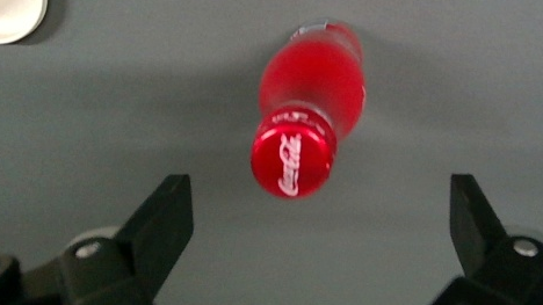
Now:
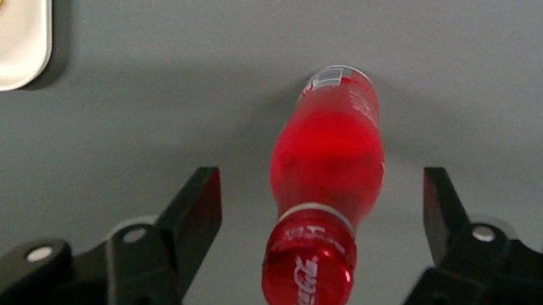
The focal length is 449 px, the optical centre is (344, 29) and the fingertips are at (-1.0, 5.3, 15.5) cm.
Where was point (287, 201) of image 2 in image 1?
[274, 104]
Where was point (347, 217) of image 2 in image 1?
[329, 118]
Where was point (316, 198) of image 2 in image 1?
[300, 98]
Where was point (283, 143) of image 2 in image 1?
[272, 67]
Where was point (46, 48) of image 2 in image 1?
[42, 3]
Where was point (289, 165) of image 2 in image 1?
[276, 79]
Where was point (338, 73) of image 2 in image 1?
[323, 21]
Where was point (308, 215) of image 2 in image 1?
[292, 107]
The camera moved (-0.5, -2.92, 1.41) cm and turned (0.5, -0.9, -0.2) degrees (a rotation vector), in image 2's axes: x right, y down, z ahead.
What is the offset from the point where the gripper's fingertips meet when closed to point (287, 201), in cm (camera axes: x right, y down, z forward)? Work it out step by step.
In image 1: (274, 104)
Lens distortion: small
Corrected for the turn = (274, 104) rotated by (-0.5, 0.9, 0.2) degrees = (281, 108)
Parallax in y = 108 - 201 = -93 px
Pixels from centre = 108 - 29 = 79 px
Depth = (focal length * move down - pixels from centre * move ahead) / parallax = (449 * (-2.92) - 79 * 1.41) / (-93) = (-1311.08 - 111.39) / (-93) = -1422.47 / (-93) = 15.3 cm
Right of the camera = (x - centre x) * depth / focal length = (287 - 344) * 15.3 / 449 = -1.9 cm
Down from the camera = (y - centre y) * depth / focal length = (201 - 29) * 15.3 / 449 = 5.9 cm
Offset = (right, down, depth) - fingertips = (-1.9, 5.9, 15.3) - (-1.0, 5.3, 15.5) = (-0.9, 0.6, -0.2) cm
Would closing now pinch that exact spot? yes
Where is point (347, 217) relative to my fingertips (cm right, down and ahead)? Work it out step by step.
In image 1: (329, 118)
Lens distortion: small
Corrected for the turn = (329, 118) rotated by (-0.5, 0.9, 0.2) degrees = (336, 122)
Parallax in y = 122 - 217 = -95 px
Pixels from centre = 122 - 29 = 93 px
Depth = (focal length * move down - pixels from centre * move ahead) / parallax = (449 * (-2.92) - 93 * 1.41) / (-95) = (-1311.08 - 131.13) / (-95) = -1442.21 / (-95) = 15.2 cm
Right of the camera = (x - centre x) * depth / focal length = (347 - 344) * 15.2 / 449 = 0.1 cm
Down from the camera = (y - centre y) * depth / focal length = (217 - 29) * 15.2 / 449 = 6.4 cm
Offset = (right, down, depth) - fingertips = (0.1, 6.4, 15.2) - (-1.0, 5.3, 15.5) = (1.1, 1.1, -0.3) cm
Would closing now pinch that exact spot? maybe
